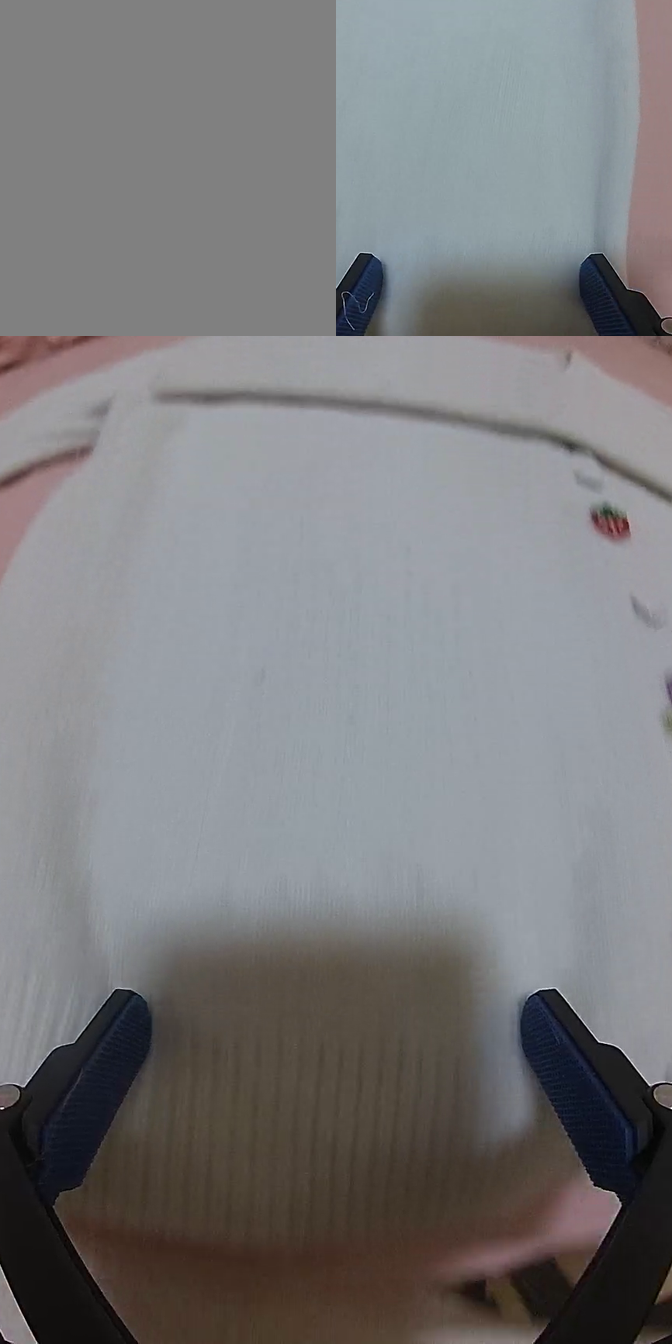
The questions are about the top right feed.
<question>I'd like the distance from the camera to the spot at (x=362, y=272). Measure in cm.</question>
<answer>Approximately 9.9cm.</answer>
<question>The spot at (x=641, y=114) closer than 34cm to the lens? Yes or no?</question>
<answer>Yes.</answer>
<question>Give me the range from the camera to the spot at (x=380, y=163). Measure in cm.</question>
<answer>Approximately 12.9cm.</answer>
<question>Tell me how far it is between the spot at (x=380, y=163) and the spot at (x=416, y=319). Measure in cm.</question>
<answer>Approximately 6.3cm.</answer>
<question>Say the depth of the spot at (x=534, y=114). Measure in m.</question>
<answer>Approximately 0.136m.</answer>
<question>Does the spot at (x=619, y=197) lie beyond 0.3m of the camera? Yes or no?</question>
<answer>No.</answer>
